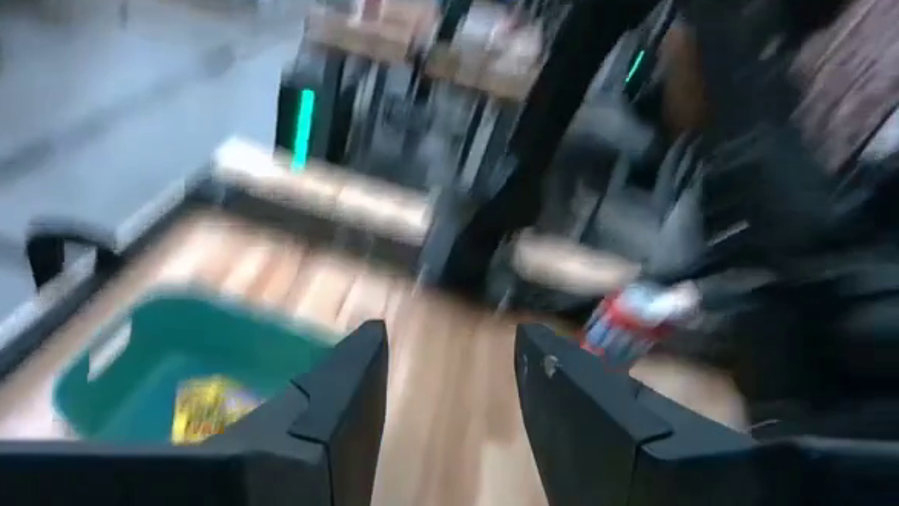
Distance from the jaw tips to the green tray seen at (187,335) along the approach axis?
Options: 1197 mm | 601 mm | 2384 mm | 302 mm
302 mm
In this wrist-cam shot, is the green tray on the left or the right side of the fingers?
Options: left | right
left
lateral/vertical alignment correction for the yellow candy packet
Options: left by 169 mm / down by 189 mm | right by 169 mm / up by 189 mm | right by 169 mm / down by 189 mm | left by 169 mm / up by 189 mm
left by 169 mm / down by 189 mm
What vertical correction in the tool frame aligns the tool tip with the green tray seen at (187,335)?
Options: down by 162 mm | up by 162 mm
down by 162 mm
